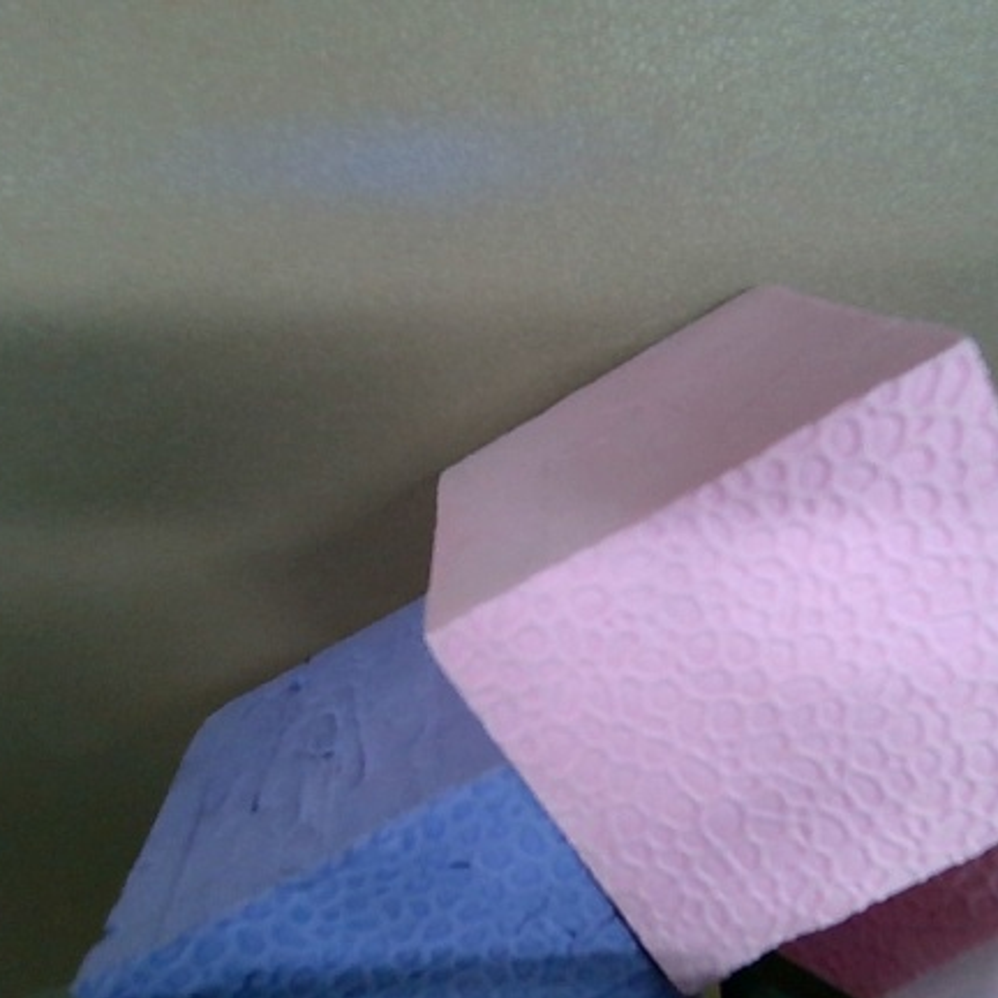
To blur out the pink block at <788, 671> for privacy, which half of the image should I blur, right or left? right
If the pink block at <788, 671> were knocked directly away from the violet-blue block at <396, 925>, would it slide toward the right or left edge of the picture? right
